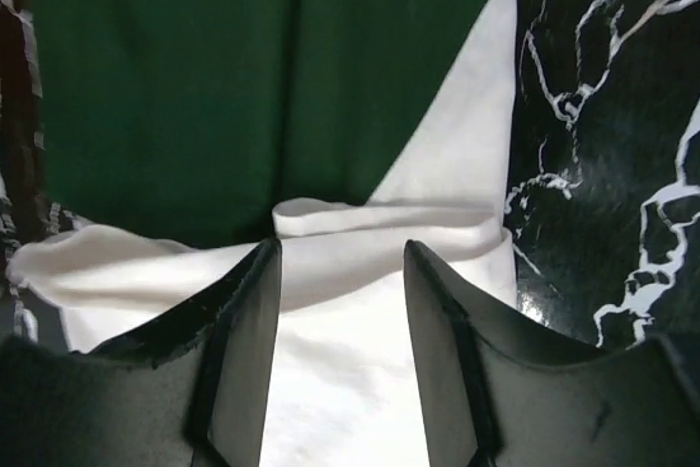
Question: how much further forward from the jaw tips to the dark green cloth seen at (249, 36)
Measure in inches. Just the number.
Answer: 4.8

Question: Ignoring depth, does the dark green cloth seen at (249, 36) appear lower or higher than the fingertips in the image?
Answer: higher

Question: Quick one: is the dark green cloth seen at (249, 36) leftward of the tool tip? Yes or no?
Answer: yes

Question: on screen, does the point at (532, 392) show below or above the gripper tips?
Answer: below

